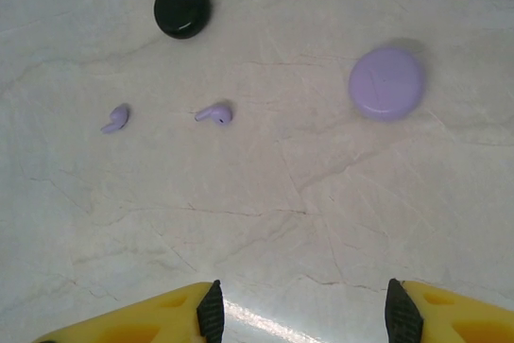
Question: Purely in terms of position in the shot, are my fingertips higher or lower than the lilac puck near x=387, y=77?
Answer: Lower

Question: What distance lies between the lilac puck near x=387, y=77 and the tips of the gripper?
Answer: About 0.183 m

